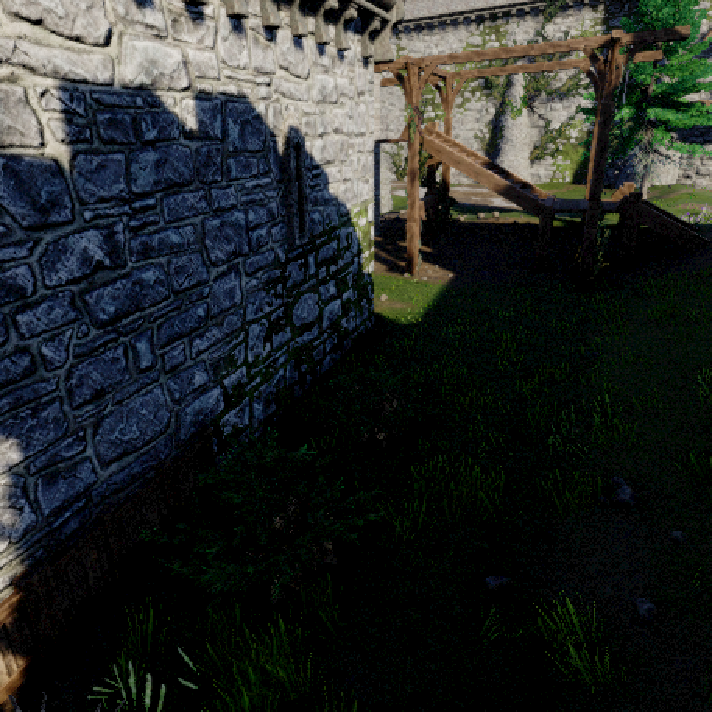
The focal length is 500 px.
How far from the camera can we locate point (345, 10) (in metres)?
9.76

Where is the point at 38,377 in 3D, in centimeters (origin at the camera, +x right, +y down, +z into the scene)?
(-341, 22, 505)

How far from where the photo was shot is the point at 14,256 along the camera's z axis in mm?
4545

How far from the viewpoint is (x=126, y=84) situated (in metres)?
5.39

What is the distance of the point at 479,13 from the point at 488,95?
246 inches

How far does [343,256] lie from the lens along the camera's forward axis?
1220 cm

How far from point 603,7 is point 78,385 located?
45.4m

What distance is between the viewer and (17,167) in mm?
4398

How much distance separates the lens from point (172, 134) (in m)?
6.20

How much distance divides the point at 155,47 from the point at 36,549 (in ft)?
20.0

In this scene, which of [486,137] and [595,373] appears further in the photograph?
[486,137]

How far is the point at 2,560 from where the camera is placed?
16.6 feet

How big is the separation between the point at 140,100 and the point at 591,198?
15.4 metres

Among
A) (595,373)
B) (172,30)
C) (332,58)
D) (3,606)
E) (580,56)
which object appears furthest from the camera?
(580,56)

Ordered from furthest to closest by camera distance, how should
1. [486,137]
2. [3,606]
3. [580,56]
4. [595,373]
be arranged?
1. [486,137]
2. [580,56]
3. [595,373]
4. [3,606]

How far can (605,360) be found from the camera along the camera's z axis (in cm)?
1167

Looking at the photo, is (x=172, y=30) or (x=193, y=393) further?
(x=193, y=393)

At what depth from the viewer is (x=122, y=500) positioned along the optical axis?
21.5 ft

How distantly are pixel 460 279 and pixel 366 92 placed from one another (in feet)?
29.2

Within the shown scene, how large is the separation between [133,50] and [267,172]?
3.28 metres

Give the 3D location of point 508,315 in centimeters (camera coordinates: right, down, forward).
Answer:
(444, -130, 1532)

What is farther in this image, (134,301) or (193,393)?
(193,393)

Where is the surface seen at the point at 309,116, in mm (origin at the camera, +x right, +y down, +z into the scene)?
(-962, -4846, 9528)
